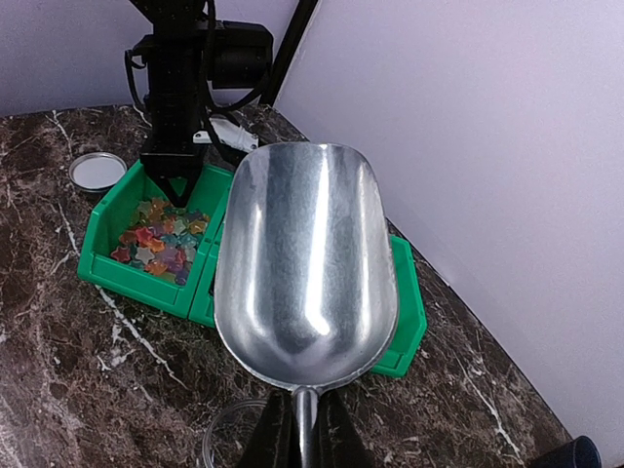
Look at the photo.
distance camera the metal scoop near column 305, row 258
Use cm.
I'd estimate 10.7 centimetres.
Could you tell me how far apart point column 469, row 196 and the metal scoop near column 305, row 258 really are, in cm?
51.5 centimetres
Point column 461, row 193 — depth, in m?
Somewhere near 0.538 metres.
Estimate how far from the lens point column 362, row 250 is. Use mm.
I'd say 109 millimetres.
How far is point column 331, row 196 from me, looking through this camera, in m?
About 0.119 metres.
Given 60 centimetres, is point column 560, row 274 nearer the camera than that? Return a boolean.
true
